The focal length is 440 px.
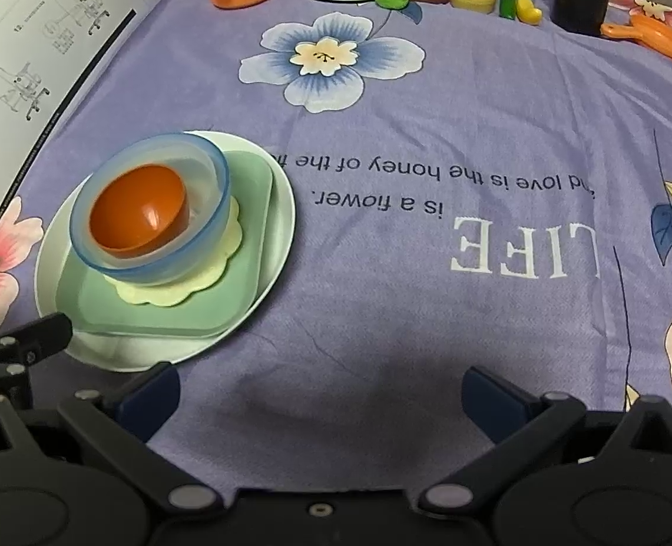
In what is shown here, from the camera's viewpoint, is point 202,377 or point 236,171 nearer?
point 202,377

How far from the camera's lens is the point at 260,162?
283 mm

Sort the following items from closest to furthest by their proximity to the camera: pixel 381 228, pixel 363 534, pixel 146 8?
pixel 363 534
pixel 381 228
pixel 146 8

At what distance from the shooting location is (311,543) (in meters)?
0.048

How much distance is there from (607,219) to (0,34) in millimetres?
592

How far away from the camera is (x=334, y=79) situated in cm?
35.6

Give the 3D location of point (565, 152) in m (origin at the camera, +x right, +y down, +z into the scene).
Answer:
(0.178, -0.092, 0.296)

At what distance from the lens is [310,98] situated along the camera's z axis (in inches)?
13.52

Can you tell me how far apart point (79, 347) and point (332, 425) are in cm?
16.1

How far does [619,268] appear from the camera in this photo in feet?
0.799

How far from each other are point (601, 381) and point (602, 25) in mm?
404

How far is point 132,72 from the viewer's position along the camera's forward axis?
0.392 metres

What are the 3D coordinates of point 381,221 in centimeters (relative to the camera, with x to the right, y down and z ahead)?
(2.9, -3.2, 27.3)

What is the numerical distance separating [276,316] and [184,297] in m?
0.055

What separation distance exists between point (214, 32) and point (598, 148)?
1.320 feet

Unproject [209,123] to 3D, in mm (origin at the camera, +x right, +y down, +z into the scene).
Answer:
(-105, -124, 339)

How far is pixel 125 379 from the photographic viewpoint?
9.08 inches

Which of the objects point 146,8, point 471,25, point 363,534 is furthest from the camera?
point 146,8

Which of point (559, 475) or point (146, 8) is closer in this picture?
point (559, 475)

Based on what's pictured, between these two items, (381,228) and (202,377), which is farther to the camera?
(381,228)

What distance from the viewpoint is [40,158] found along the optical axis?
1.146ft

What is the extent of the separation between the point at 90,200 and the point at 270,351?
0.479 feet

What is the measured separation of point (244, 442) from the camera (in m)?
0.212
